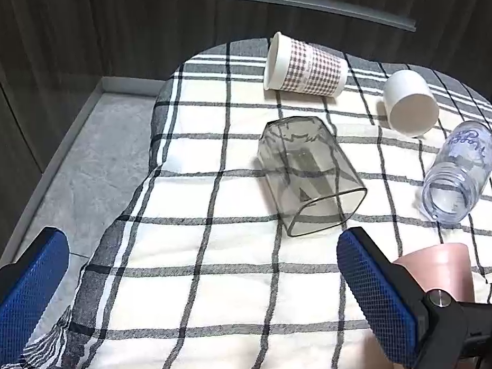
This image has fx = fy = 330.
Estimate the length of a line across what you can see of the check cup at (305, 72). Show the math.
True span ≈ 6.0 cm
Edges: (303, 94), (309, 44)
Span in the image = √((309 − 303)² + (94 − 44)²) = 50 px
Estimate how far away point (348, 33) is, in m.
0.83
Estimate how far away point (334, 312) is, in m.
0.21
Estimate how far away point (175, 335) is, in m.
0.20
